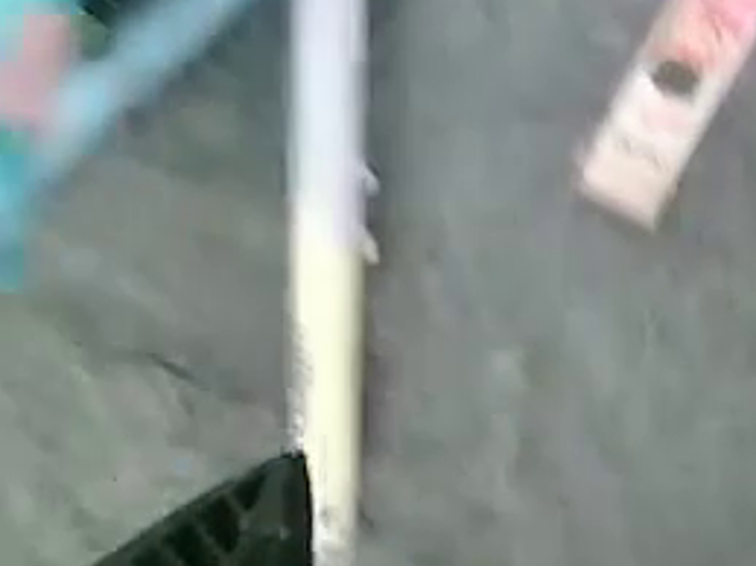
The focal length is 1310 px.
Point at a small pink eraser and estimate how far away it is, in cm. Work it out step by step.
Position in the image: (693, 65)
Edges: (646, 36), (730, 83)
Apparent span = sqrt((730 - 646)^2 + (83 - 36)^2) = 96 px
Physical span ≈ 1.9 cm
Depth = focal length * physical span / apparent span = 1310 * 1.9 / 96 = 25.9 cm
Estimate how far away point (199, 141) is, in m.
0.252
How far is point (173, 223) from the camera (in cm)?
25.3
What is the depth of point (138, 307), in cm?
25.4
